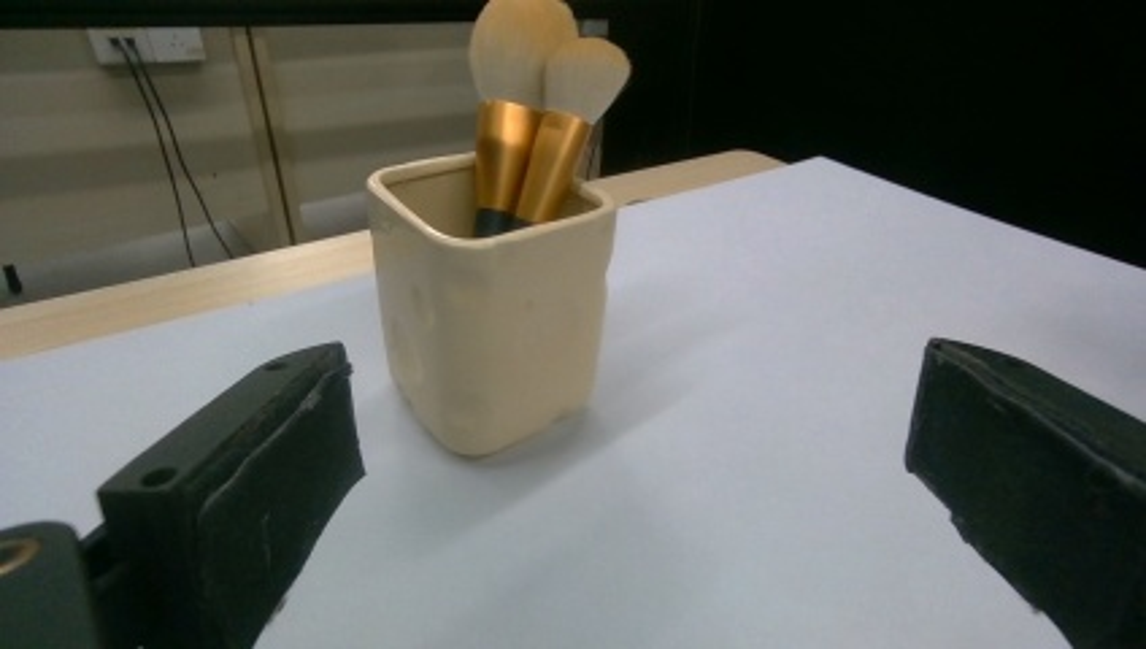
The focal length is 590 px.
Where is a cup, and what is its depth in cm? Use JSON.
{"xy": [490, 304], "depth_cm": 20.9}
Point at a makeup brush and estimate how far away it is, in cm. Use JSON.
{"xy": [587, 68], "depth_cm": 23.3}
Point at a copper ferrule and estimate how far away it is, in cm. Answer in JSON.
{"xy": [506, 120], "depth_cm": 24.8}
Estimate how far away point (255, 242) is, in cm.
141.8
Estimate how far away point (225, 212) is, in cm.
130.3
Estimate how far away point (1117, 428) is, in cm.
6.6
